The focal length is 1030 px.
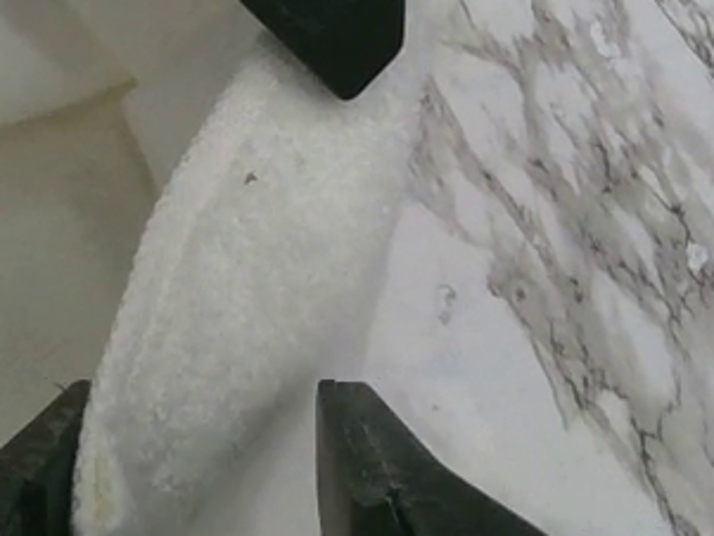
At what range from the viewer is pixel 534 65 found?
357 mm

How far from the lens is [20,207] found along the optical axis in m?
0.251

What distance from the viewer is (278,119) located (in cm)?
14.6

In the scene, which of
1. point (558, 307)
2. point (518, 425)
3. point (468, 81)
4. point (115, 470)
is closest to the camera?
point (115, 470)

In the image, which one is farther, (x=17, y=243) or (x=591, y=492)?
(x=591, y=492)

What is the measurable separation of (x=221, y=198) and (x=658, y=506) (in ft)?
0.682

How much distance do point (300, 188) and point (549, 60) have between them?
0.776ft

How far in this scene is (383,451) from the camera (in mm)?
112

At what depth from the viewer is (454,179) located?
1.045 ft

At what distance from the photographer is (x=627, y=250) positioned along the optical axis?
1.112ft

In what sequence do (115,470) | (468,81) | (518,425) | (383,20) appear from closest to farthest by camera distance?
(115,470), (383,20), (518,425), (468,81)

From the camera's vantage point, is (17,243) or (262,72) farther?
(17,243)

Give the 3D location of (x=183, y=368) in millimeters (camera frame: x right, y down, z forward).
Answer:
(-22, 13, 128)

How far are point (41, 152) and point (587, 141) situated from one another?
0.601 ft

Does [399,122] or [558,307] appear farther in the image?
[558,307]

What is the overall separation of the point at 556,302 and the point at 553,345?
0.014 m

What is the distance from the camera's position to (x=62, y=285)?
0.814ft

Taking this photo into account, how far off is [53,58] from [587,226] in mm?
174

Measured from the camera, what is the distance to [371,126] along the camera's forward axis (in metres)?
0.154

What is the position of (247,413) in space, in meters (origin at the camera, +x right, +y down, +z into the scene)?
(-0.015, 0.019, 0.137)

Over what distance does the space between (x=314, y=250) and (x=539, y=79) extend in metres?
0.228

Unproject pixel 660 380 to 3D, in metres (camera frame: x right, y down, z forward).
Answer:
(0.091, 0.034, 0.321)

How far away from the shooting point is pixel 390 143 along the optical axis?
0.157m
